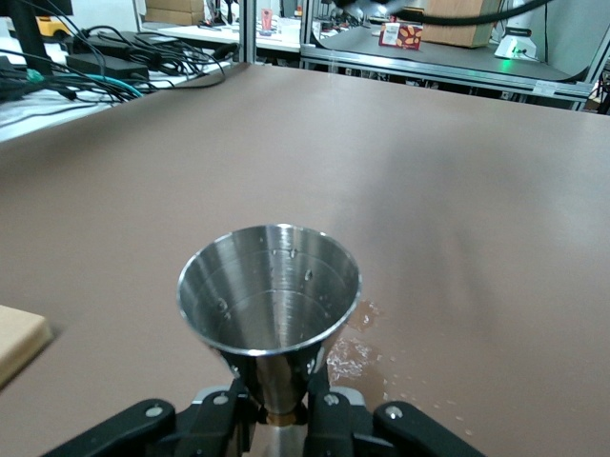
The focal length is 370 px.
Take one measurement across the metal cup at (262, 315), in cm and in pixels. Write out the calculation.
Actual size ≈ 4.8 cm
Endpoints: (220, 354), (341, 246)
Size in the image = √((341 − 220)² + (354 − 246)²) = 162 px
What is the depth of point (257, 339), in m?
0.132
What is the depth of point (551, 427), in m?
0.209
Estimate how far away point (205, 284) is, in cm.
11.4
